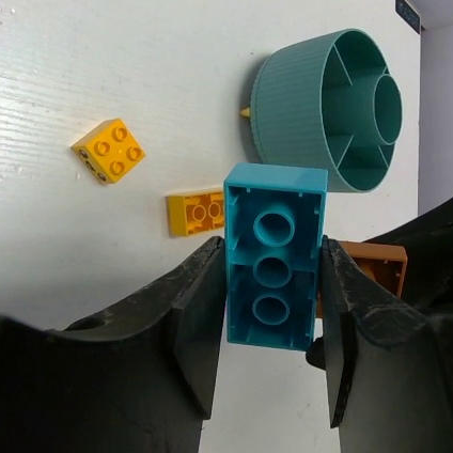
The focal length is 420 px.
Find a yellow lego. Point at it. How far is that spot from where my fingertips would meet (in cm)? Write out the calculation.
Where the fingertips would meet: pixel (273, 248), depth ≈ 14.9 cm
Yellow lego: pixel (110, 151), depth ≈ 27.1 cm
Forward = object depth - fingertip depth = 27.1 - 14.9 = 12.2 cm
Right of the fingertips ≈ -11.1 cm
Down from the fingertips ≈ -4.9 cm
Total distance = √(forward² + right² + down²) = √(12.2² + (-11.1)² + (-4.9)²) = 17.2 cm
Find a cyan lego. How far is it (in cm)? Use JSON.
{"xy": [274, 202], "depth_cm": 13.3}
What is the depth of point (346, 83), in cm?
36.7
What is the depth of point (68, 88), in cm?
26.9
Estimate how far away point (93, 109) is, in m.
0.282
